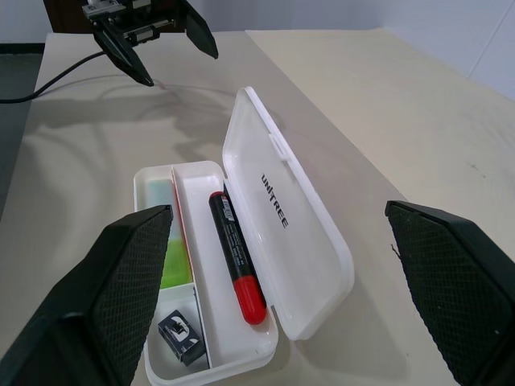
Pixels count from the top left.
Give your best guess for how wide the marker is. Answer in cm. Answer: 1.9 cm
